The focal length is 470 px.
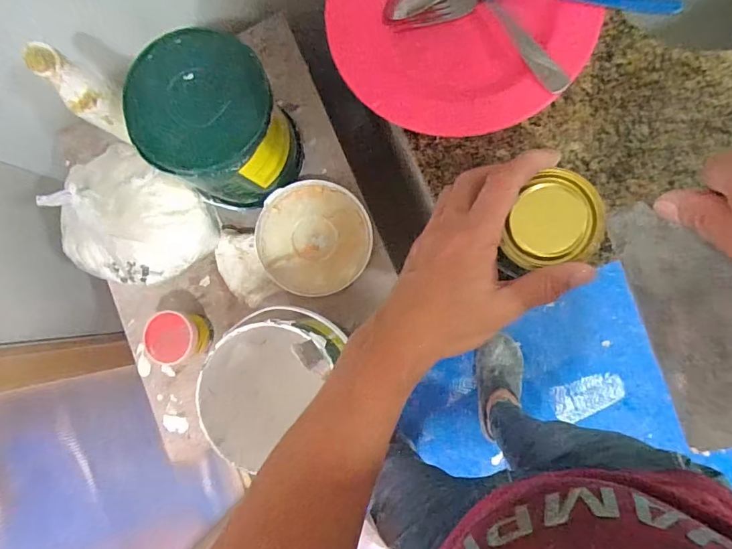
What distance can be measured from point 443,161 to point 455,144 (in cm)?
1.8

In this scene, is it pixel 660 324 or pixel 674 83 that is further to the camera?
pixel 674 83

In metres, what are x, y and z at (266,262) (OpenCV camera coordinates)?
(-0.151, -0.018, 0.714)

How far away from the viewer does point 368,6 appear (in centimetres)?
40.5

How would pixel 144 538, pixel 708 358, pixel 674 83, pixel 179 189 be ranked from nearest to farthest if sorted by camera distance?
pixel 708 358 → pixel 674 83 → pixel 179 189 → pixel 144 538

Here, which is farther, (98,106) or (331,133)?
(331,133)

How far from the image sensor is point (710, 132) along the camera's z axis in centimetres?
38.0

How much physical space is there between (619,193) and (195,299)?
0.672 meters

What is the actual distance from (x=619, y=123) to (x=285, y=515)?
0.390 metres

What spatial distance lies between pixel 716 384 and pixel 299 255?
55.9 centimetres

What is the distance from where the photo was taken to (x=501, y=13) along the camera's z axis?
390 millimetres

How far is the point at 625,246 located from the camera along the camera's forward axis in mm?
301

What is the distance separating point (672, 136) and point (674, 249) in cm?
15.7

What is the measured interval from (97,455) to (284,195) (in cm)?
126.5

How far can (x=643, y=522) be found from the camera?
280 millimetres

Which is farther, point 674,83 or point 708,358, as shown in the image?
point 674,83

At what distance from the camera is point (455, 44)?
412mm

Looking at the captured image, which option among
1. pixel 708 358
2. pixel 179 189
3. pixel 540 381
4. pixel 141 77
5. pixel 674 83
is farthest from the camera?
pixel 540 381

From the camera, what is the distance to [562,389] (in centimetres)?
127.0

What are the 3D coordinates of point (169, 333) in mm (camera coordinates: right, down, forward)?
(-293, 88, 698)

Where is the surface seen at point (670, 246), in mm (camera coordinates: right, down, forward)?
(183, -17, 282)

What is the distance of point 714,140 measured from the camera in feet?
1.245

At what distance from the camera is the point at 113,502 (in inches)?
63.81
